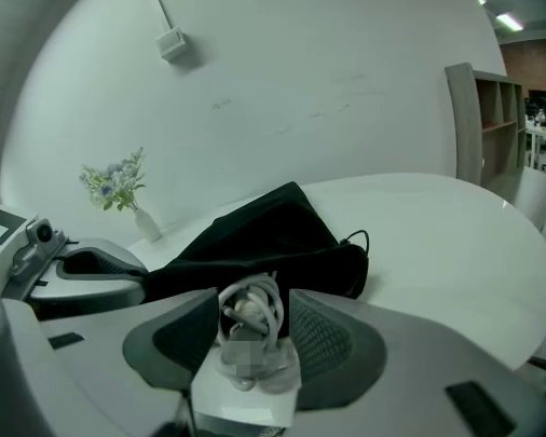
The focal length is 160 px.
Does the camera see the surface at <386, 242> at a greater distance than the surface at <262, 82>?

No.

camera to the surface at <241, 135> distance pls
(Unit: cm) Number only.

46.2

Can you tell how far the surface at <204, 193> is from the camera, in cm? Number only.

53.7

